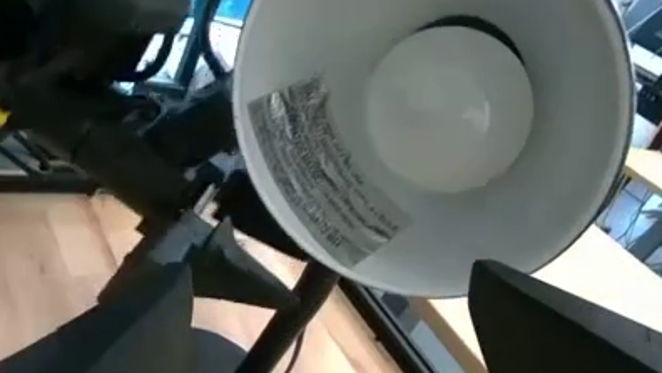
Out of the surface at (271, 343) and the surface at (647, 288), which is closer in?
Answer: The surface at (271, 343).
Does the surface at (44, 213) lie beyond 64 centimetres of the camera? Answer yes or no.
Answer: No.
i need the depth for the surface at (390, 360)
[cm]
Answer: 52.8 centimetres.
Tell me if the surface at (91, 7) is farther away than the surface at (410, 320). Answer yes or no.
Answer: No.
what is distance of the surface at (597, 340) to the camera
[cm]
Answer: 7.3 centimetres.
